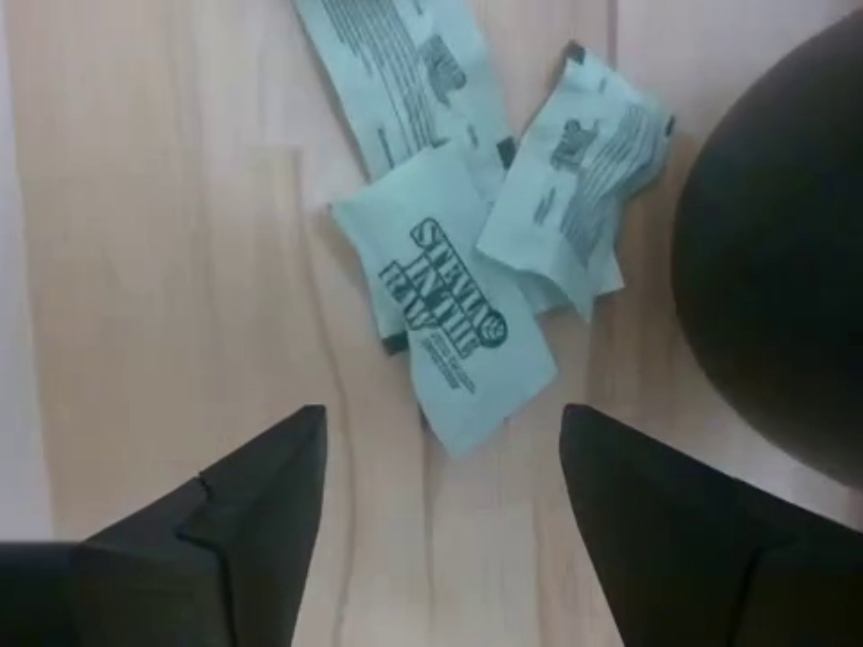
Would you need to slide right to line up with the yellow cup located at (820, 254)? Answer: yes
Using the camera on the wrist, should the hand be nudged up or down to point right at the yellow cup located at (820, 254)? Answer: up
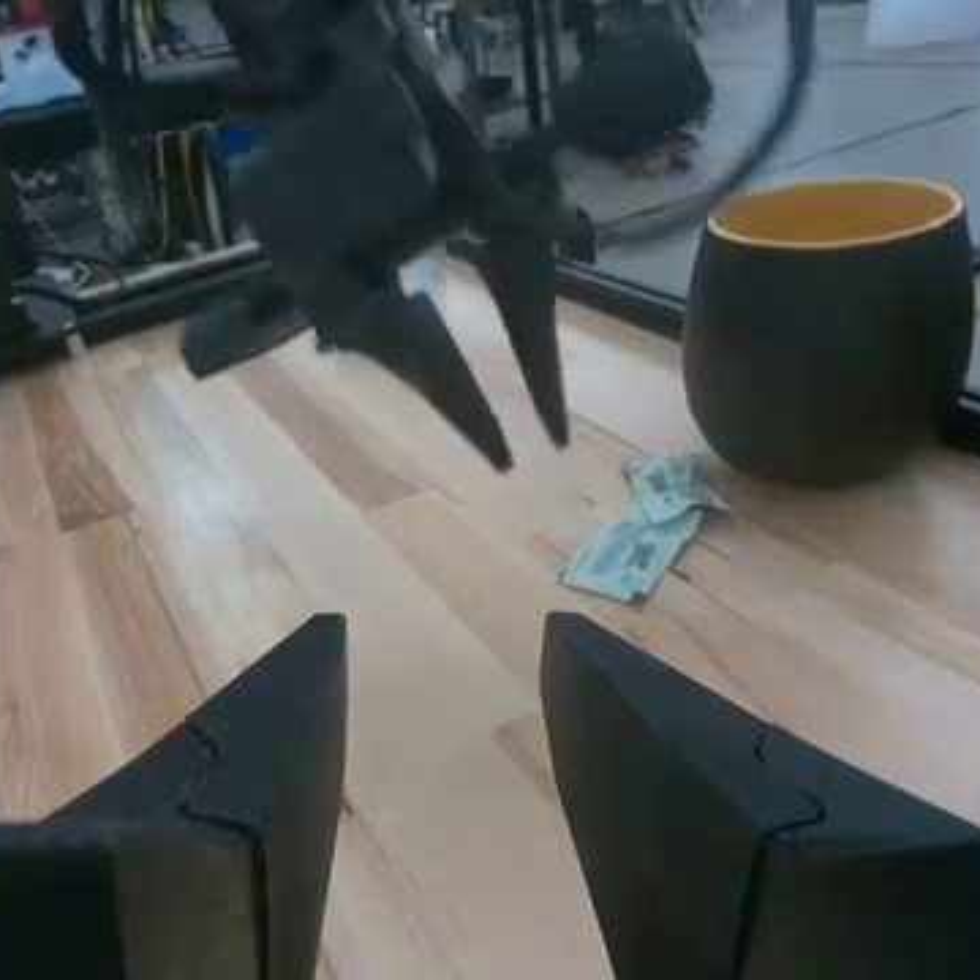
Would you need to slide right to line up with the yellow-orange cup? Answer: yes
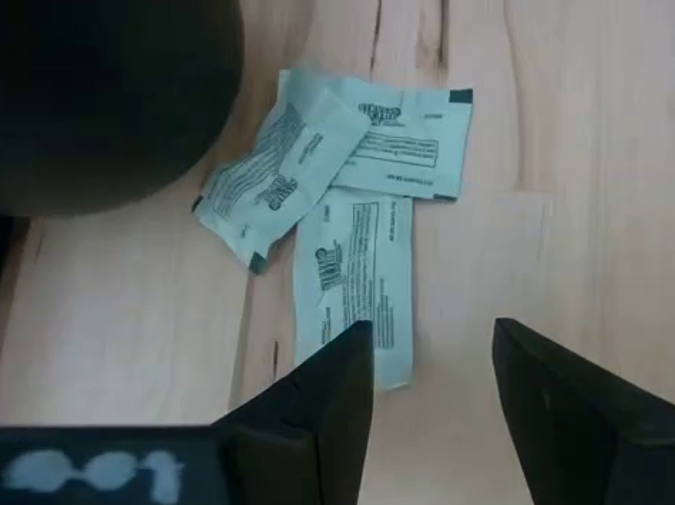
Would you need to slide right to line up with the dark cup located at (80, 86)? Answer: no
